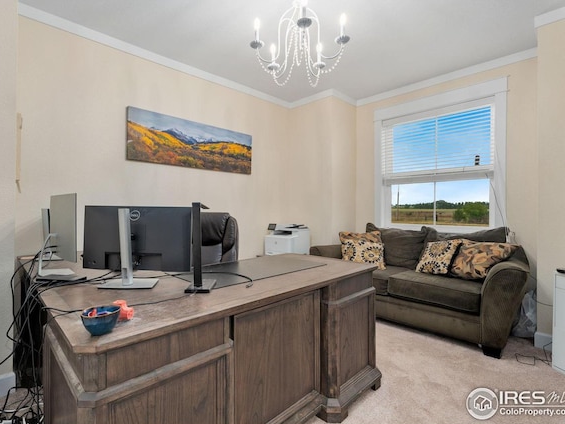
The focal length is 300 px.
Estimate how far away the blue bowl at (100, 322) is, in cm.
87.1
